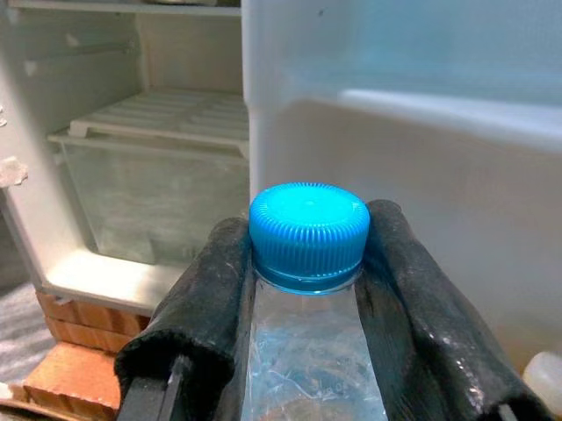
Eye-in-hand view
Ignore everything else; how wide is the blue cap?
2.6 centimeters
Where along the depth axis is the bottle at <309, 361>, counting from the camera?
10.0 centimeters
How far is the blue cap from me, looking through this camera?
7.6 centimeters
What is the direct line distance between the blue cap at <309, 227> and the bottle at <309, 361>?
4.7 centimeters
